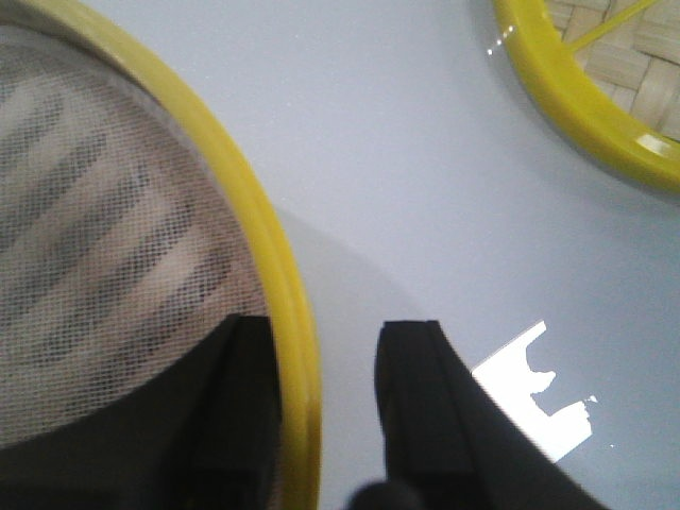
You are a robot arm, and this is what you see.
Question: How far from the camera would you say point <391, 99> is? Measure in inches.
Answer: Around 9.5 in.

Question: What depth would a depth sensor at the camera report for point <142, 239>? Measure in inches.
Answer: It's about 5.6 in away.

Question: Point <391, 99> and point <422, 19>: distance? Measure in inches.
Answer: ~1.7 in

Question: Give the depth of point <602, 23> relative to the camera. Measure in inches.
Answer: It's about 8.8 in away.

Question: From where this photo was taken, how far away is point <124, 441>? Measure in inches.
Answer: Its depth is about 2.7 in.

